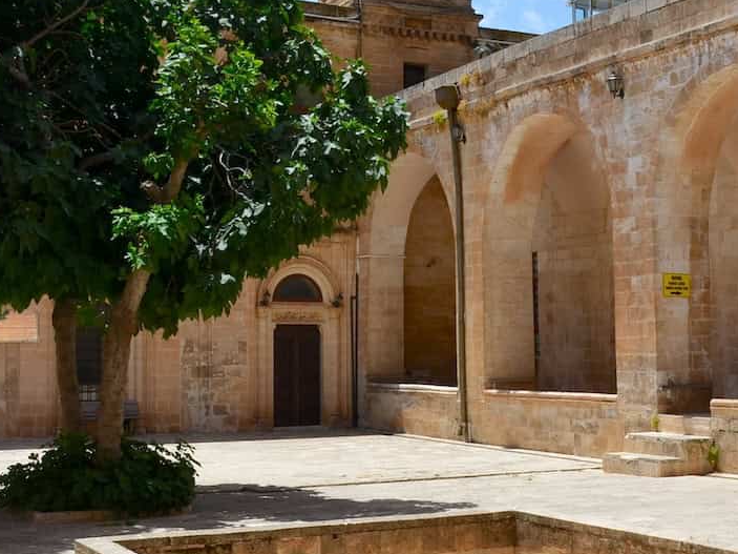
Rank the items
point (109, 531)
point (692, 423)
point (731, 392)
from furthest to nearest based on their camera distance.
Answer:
1. point (731, 392)
2. point (692, 423)
3. point (109, 531)

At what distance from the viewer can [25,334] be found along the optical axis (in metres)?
22.0

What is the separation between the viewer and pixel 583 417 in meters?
16.7

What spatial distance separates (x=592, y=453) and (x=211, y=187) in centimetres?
698

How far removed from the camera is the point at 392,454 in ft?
57.6

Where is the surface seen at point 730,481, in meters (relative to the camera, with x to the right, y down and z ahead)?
(3.74, 2.12, 13.40)

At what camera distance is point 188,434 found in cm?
2238

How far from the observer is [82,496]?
11226 millimetres

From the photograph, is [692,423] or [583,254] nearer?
[692,423]

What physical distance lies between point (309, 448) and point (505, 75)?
6.04 metres

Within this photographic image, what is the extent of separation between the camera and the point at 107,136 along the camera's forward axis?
12.1 m

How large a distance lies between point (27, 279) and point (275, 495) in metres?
3.48

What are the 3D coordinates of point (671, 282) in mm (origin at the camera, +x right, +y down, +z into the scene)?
(3562, 63, 15259)

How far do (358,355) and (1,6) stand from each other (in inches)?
498

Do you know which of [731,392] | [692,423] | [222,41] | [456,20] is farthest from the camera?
[456,20]

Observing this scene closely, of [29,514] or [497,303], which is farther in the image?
[497,303]

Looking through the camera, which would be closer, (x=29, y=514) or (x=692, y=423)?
(x=29, y=514)

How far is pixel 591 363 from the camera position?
2165 cm

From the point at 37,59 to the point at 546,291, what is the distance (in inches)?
490

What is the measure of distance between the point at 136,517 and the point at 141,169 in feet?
9.79

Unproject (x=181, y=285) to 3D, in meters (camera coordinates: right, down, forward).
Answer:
(-1.59, 0.07, 11.34)

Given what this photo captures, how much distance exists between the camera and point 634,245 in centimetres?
1564

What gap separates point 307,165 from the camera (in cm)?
1136
